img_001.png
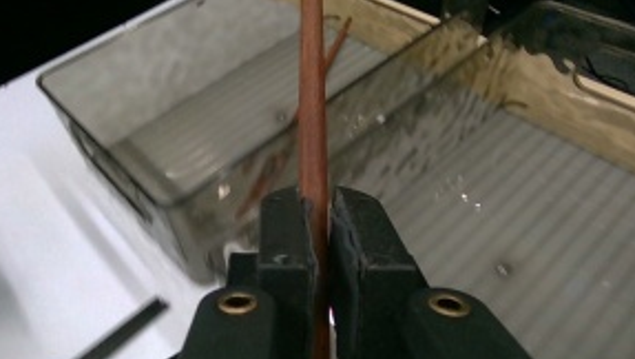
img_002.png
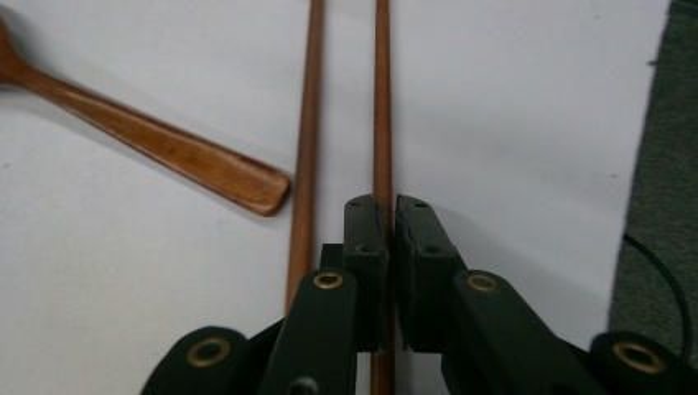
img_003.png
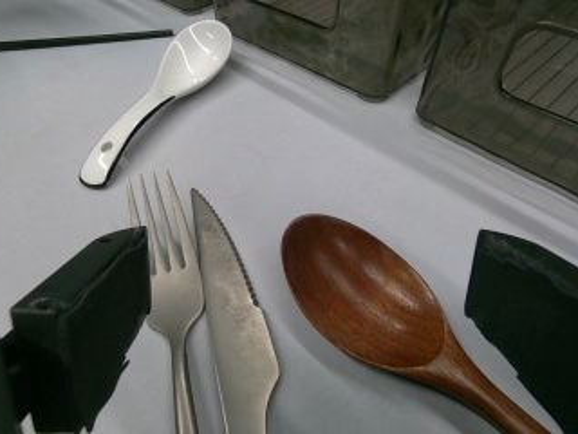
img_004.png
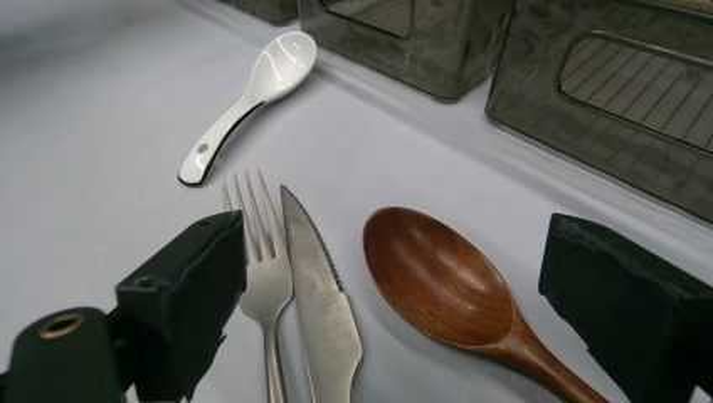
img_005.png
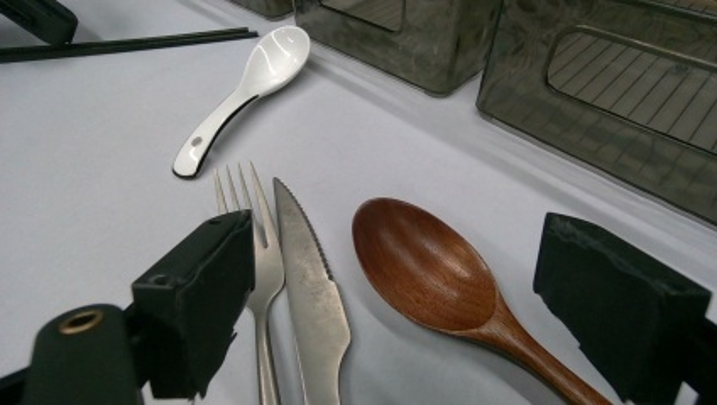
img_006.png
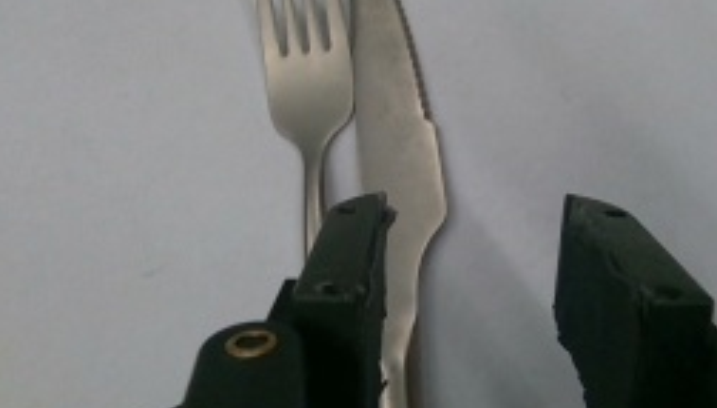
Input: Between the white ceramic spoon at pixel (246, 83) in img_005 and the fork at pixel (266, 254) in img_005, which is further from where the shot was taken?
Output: the white ceramic spoon
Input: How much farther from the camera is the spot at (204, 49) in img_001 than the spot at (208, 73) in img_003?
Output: 14.2 cm
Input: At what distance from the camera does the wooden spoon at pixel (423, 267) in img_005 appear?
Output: 14.2 cm
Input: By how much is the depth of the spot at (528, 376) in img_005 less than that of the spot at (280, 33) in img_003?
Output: 11.9 cm
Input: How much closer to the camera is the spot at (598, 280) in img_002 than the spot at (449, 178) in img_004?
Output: 7.6 cm
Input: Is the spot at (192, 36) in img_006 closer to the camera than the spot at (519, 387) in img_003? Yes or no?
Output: no
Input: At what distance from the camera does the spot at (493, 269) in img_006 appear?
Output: 14.4 cm
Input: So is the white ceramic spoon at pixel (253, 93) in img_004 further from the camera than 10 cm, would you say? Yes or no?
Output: yes
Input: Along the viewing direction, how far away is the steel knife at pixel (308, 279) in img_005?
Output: 15.2 cm
